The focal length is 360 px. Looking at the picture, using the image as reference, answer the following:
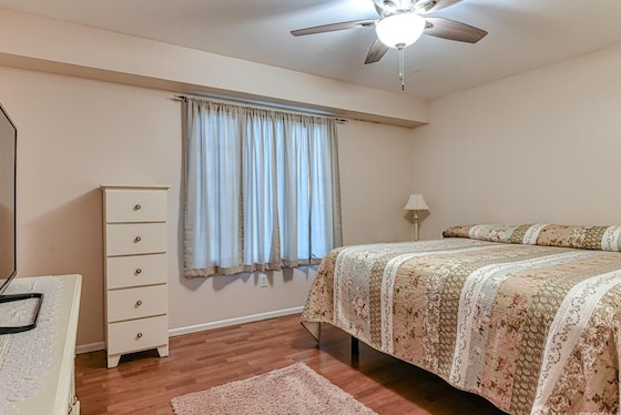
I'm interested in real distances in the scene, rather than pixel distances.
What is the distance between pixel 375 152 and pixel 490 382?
2934mm

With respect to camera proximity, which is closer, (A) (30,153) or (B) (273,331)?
(A) (30,153)

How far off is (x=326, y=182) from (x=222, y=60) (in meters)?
1.53

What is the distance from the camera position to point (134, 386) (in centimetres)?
209

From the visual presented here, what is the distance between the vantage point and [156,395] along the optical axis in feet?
6.55

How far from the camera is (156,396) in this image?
1.98 meters

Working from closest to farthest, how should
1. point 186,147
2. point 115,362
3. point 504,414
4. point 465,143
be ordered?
point 504,414, point 115,362, point 186,147, point 465,143

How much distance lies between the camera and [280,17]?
235 cm

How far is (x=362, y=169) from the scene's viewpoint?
13.3 ft

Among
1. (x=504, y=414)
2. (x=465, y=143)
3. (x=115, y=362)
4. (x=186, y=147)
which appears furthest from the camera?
(x=465, y=143)

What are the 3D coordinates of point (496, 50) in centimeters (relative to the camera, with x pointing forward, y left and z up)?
(295, -151, 128)

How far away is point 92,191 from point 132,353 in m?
1.24

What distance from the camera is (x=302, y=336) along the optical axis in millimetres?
2916

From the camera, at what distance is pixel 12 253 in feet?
5.19

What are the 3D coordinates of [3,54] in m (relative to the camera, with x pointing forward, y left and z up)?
(2.16, 1.96, 0.97)

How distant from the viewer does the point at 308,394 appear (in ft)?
6.58

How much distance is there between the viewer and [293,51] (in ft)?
9.42

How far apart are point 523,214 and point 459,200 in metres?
0.68

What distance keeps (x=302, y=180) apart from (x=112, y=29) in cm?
199

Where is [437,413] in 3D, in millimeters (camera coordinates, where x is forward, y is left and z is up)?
(1879, -649, -1058)

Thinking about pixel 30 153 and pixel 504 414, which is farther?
pixel 30 153

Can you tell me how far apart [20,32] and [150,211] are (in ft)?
4.54

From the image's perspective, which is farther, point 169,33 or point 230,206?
point 230,206
